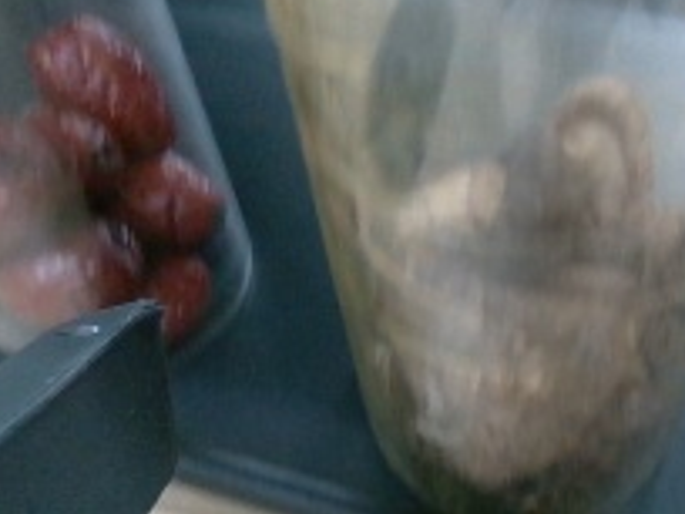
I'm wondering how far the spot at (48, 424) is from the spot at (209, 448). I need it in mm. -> about 87 mm
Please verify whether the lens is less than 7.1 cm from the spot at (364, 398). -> no
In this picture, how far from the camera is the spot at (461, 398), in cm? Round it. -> about 11 cm
